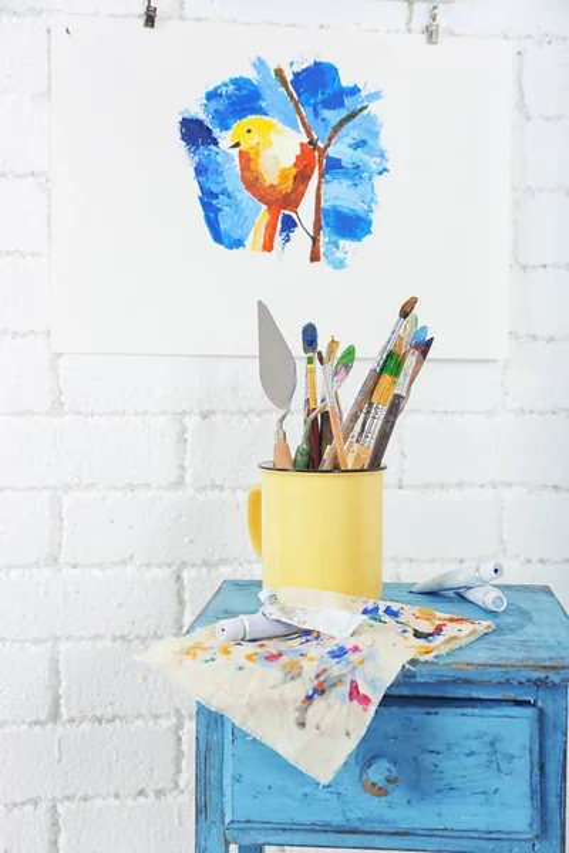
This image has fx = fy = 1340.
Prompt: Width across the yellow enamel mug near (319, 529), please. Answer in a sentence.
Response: Side to side, the width of the yellow enamel mug near (319, 529) is about 4.2 in.

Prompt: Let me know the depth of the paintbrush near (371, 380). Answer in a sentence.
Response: The camera's distance to the paintbrush near (371, 380) comes out to 44.4 in.

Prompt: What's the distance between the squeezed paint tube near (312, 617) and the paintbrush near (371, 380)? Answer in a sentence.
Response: The squeezed paint tube near (312, 617) and the paintbrush near (371, 380) are 8.4 in apart.

